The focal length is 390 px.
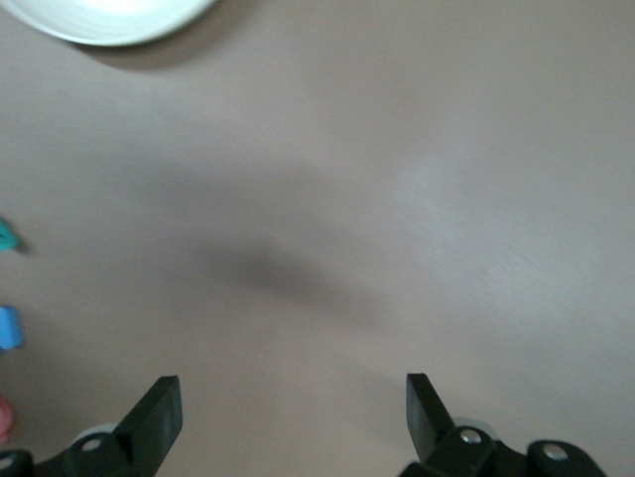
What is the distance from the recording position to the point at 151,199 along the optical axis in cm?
27.6

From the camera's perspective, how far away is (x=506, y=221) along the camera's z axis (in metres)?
0.259

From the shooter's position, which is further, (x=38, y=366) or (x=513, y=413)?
(x=38, y=366)

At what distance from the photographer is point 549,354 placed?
263 mm

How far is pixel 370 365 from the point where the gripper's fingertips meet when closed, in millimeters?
122

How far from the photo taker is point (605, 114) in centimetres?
24.9

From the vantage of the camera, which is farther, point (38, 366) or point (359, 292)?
point (38, 366)

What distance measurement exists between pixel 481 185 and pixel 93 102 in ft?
0.916

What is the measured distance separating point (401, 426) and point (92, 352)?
23.6 cm

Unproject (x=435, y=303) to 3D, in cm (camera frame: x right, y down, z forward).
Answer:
(8.0, 4.4, 26.6)

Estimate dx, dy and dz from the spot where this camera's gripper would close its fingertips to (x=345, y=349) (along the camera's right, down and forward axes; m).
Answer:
(0.029, 0.018, 0.110)

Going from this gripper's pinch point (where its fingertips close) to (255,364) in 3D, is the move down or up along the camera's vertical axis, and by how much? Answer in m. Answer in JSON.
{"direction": "down", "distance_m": 0.031}

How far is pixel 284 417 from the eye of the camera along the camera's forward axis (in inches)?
11.04

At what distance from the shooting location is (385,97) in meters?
0.258

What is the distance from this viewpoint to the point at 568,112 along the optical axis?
251 mm

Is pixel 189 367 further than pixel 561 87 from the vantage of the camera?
Yes

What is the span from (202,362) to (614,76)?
0.342 meters

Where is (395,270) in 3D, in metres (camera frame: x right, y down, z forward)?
(0.052, 0.021, 0.267)

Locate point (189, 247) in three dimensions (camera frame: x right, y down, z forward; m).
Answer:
(-0.094, 0.006, 0.276)

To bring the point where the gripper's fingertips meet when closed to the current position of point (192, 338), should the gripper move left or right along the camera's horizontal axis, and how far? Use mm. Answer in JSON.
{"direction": "left", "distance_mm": 82}

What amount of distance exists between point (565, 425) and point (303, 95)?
0.293 meters

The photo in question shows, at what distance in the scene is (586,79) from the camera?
0.249 metres

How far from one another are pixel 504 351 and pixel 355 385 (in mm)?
107

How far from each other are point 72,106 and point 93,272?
121 millimetres

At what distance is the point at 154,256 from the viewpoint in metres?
0.279
